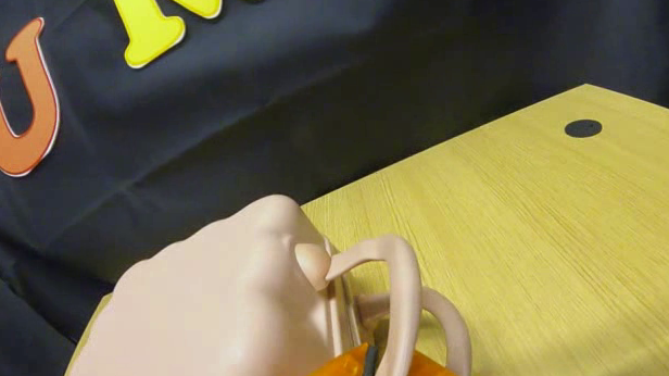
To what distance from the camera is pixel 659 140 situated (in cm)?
29.0

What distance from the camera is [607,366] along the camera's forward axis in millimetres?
146

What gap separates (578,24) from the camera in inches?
16.35

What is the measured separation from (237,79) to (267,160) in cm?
14.2

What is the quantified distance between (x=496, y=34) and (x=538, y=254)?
382 millimetres

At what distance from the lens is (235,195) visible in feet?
1.77

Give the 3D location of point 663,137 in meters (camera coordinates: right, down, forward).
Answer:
(0.410, -0.084, 0.291)

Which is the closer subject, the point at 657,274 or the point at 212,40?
the point at 657,274

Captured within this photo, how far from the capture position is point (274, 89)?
465 millimetres

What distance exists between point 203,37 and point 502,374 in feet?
1.79

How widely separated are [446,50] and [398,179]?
22.9 cm

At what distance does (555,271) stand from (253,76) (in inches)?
17.60

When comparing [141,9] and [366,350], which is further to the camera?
[141,9]

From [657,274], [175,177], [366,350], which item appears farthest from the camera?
[175,177]

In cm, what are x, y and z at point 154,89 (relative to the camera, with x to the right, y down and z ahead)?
(-27.3, -16.6, 45.3)

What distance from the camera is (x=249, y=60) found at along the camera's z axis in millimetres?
444

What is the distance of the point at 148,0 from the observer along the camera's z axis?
38.8 cm

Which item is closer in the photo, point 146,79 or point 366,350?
point 366,350

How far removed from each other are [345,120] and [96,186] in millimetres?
455

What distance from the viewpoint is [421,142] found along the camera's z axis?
0.52 meters

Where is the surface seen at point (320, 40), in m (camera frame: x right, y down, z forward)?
(-0.025, -0.226, 0.436)

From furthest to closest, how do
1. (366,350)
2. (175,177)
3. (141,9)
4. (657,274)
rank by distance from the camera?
(175,177) → (141,9) → (657,274) → (366,350)

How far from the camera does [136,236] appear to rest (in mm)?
563
